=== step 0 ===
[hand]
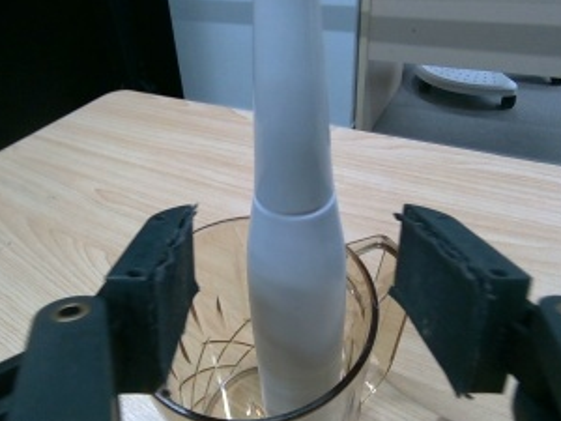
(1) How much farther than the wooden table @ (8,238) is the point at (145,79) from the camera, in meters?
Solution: 1.14 m
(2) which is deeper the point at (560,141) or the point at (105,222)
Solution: the point at (560,141)
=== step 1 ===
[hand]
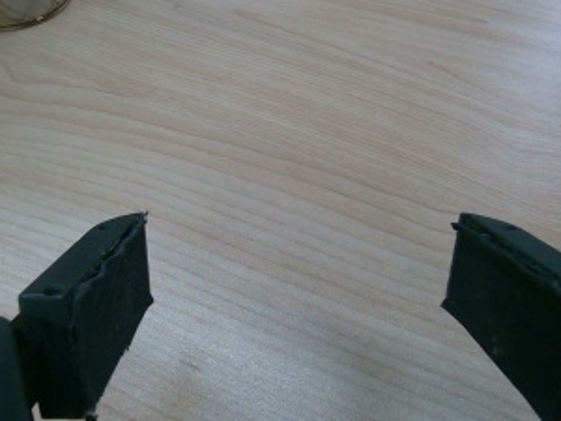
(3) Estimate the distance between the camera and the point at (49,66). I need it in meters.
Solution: 0.20 m
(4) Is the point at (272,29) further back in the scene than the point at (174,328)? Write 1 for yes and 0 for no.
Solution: 1
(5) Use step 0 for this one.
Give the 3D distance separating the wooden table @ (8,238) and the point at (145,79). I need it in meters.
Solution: 1.27 m
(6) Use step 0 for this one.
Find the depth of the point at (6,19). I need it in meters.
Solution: 1.10 m
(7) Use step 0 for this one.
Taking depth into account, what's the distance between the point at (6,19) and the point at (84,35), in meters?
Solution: 0.25 m
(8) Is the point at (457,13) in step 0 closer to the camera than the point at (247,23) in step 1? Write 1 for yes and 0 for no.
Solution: 0
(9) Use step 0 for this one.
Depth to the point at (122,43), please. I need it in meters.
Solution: 1.32 m
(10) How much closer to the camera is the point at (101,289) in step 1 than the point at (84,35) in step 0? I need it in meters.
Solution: 1.24 m
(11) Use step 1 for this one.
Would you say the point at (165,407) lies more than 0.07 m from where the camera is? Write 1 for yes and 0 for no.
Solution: 1
